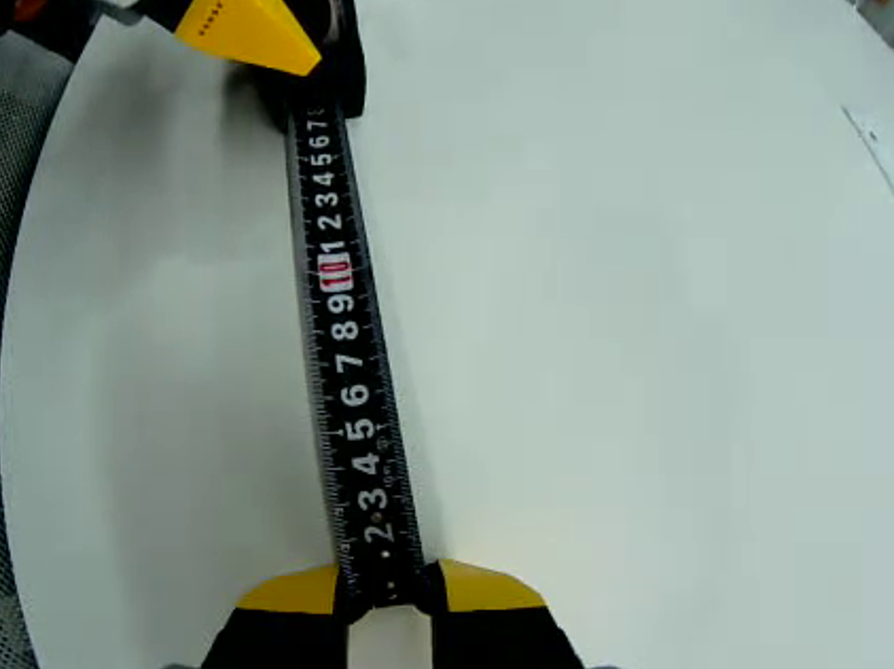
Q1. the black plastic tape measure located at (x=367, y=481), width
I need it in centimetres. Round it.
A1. ~2 cm

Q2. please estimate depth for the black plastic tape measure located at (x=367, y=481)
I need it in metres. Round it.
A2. ~0.12 m

